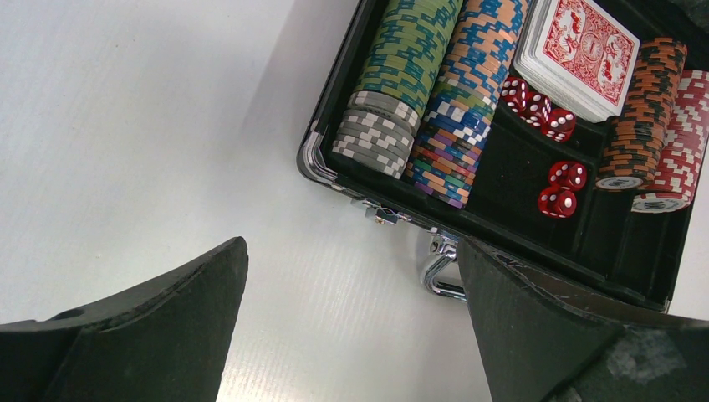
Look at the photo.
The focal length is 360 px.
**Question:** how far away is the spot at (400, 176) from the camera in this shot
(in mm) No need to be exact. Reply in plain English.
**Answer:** The scene depth at the spot at (400, 176) is 192 millimeters.

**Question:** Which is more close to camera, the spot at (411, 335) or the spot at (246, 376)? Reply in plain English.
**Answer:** In this photo, of the spot at (411, 335) and the spot at (246, 376), the one closer to the camera is the spot at (246, 376).

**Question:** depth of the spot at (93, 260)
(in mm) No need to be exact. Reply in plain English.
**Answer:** The depth of the spot at (93, 260) is 168 millimeters.

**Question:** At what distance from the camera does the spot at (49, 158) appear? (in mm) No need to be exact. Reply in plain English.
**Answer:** The range from the camera to the spot at (49, 158) is 162 millimeters.

